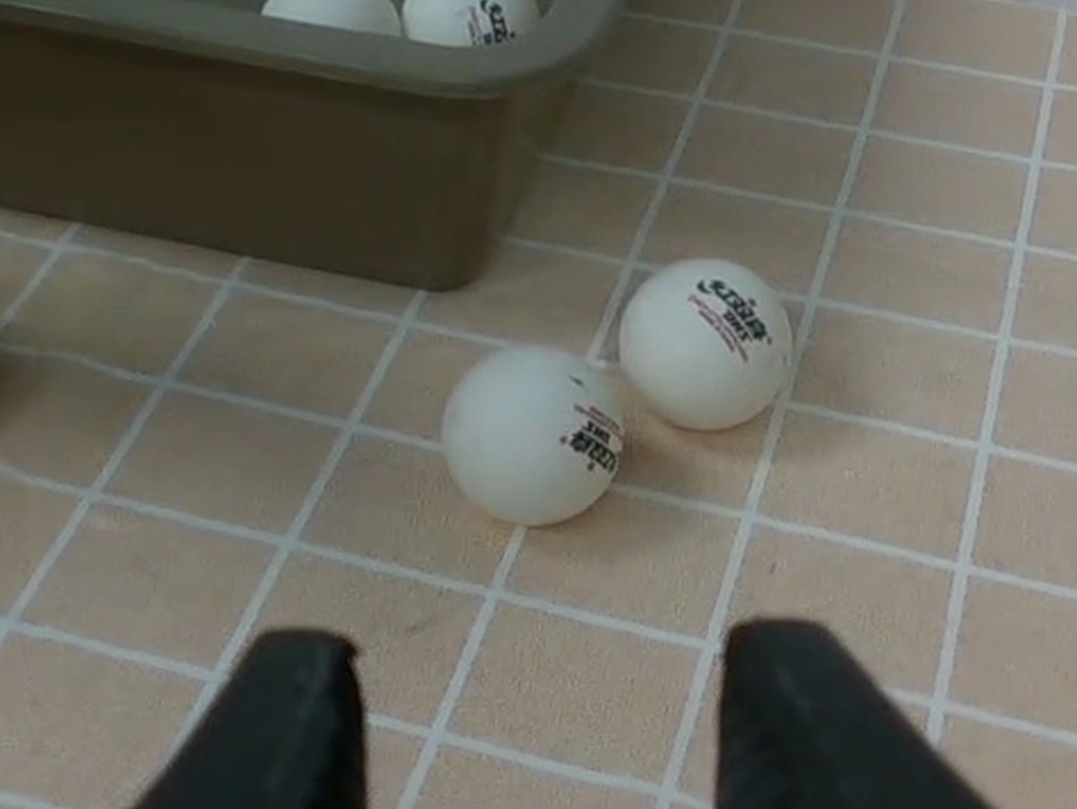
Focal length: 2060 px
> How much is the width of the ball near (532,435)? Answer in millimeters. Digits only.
40
